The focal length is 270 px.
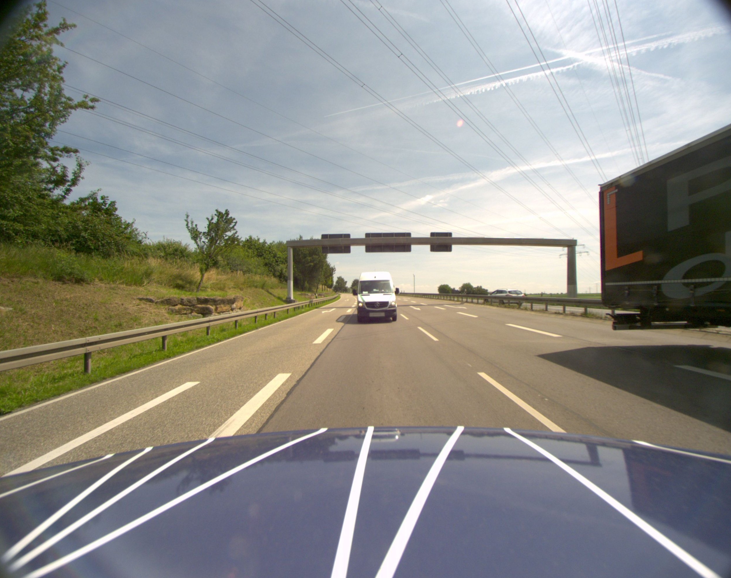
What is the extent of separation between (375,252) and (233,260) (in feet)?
44.6

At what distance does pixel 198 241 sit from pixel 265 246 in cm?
1768

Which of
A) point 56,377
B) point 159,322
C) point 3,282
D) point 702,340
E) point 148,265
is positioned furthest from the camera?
point 148,265

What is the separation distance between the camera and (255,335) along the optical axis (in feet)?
35.7

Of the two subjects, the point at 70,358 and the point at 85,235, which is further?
the point at 85,235

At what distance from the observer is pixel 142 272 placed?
12.7m

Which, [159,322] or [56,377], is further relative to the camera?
[159,322]

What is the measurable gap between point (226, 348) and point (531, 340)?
9462mm

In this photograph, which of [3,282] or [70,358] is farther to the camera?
[3,282]

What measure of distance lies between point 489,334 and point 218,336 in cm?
1002

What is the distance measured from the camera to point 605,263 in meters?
6.26

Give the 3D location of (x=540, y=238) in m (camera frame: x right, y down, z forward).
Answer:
(17.61, -5.01, 26.33)

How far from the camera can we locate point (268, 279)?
27.5 m

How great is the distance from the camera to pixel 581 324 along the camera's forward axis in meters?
10.8

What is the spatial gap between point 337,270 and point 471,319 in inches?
1571

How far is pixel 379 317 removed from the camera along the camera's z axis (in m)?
12.3

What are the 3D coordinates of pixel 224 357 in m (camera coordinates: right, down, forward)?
(-3.78, 1.84, 7.19)

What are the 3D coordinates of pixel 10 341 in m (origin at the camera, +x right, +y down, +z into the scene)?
(-8.26, 1.24, 6.35)

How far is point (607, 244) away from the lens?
20.4ft

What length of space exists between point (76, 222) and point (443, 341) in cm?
1530

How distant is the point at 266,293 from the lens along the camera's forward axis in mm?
24905

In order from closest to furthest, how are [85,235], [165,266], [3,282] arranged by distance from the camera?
1. [3,282]
2. [85,235]
3. [165,266]

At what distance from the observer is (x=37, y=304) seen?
26.2 ft
